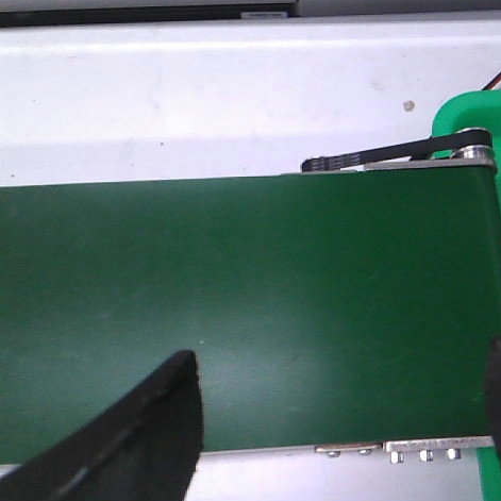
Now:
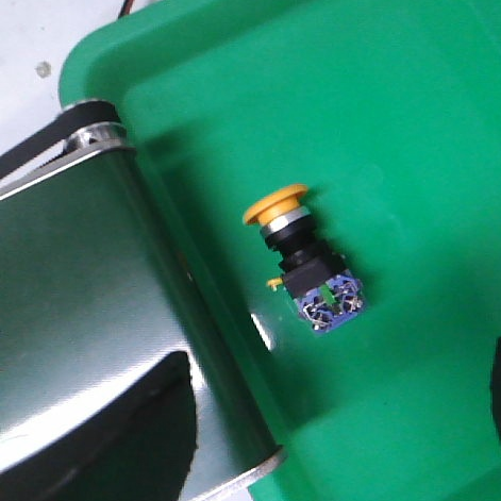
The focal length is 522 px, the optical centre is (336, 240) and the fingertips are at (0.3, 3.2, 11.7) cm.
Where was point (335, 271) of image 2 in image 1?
out of view
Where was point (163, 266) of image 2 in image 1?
[497, 266]
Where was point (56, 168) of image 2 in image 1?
[443, 164]
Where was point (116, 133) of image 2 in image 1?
[491, 155]
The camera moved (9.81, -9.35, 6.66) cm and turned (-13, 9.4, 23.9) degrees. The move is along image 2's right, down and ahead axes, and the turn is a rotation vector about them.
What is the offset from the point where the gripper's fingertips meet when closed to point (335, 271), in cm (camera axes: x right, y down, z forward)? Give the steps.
Same point in image 1: out of view, so can't triangulate
Depth ~ 26.5 cm
Right of the camera = (x - centre x) * depth / focal length = (335 - 336) * 26.5 / 522 = -0.1 cm
Down from the camera = (y - centre y) * depth / focal length = (271 - 240) * 26.5 / 522 = 1.6 cm
From the fingertips = (right, down, depth) - fingertips = (-0.1, 1.6, 26.5) - (0.3, 3.2, 11.7) = (-0.4, -1.6, 14.8) cm
If I closed now, would that point be between the fingertips? no
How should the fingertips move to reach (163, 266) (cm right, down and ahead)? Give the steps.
Same point in image 1: (497, 266)
Lens distortion: small
Corrected for the turn = (497, 266) rotated by (13, -9.4, -23.9) degrees = (384, 101)
Parallax in x = 384 - 163 = 221 px
Pixels from centre = 384 - 336 = 48 px
Depth = (focal length * move right - pixels from centre * move ahead) / parallax = (522 * 9.81 - 48 * 6.66) / 221 = (5120.82 - 319.68) / 221 = 4801.14 / 221 = 21.7 cm
Right of the camera = (x - centre x) * depth / focal length = (163 - 336) * 21.7 / 522 = -7.2 cm
Down from the camera = (y - centre y) * depth / focal length = (266 - 240) * 21.7 / 522 = 1.1 cm
From the fingertips = (right, down, depth) - fingertips = (-7.2, 1.1, 21.7) - (0.3, 3.2, 11.7) = (-7.5, -2.1, 10.0) cm
If I closed now, would that point be between the fingertips? no
